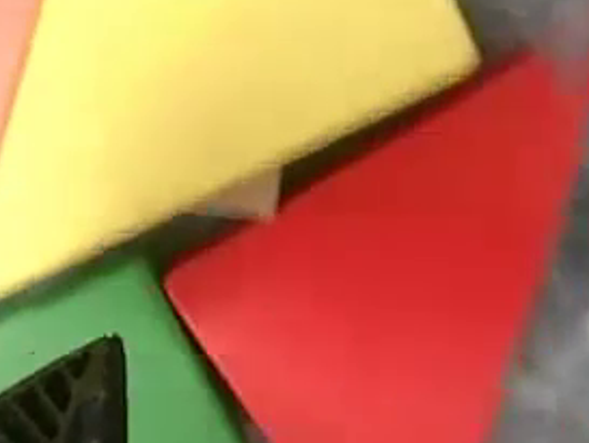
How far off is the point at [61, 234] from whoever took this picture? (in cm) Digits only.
11.9
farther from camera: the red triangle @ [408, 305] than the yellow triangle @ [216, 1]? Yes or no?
Yes
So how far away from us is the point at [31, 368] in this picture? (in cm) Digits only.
13.4
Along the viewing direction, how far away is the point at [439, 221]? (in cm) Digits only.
13.4
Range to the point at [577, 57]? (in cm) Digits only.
13.2
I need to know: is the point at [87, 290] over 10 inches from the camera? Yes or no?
No
